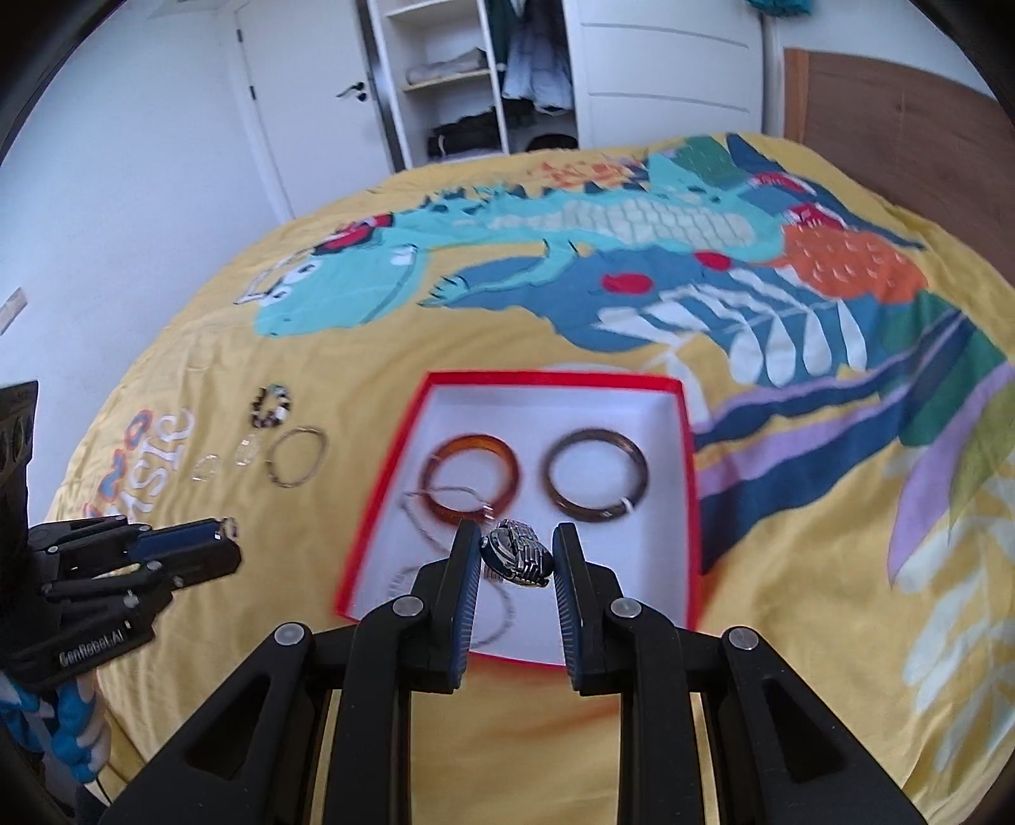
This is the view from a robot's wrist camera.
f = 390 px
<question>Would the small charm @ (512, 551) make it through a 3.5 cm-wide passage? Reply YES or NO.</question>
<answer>YES.</answer>
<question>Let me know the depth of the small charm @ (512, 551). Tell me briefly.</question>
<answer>The small charm @ (512, 551) lies at roughly 12 cm from the camera.</answer>
